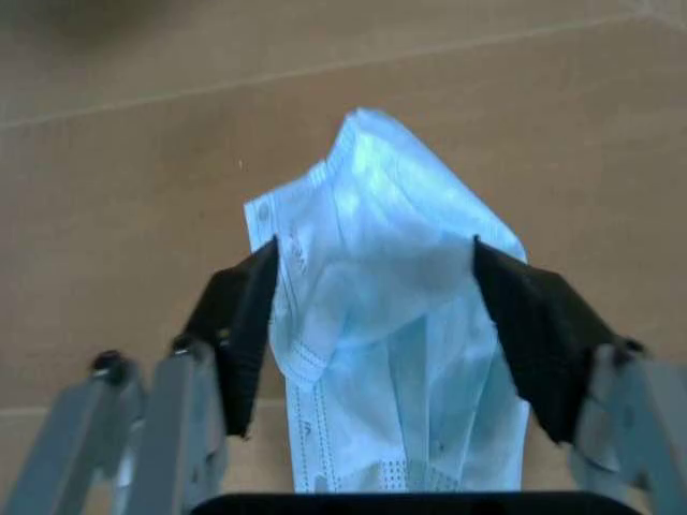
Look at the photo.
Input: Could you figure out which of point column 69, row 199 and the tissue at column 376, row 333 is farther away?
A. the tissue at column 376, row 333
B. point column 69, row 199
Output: B. point column 69, row 199
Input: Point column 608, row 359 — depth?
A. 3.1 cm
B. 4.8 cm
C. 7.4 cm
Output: C. 7.4 cm
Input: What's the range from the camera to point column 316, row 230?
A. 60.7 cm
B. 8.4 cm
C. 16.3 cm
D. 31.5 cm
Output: C. 16.3 cm
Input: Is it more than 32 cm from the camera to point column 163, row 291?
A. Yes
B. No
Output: B. No
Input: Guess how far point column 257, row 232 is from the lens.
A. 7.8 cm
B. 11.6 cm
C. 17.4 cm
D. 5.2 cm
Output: C. 17.4 cm
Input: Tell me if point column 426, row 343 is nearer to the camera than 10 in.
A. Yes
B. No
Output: A. Yes
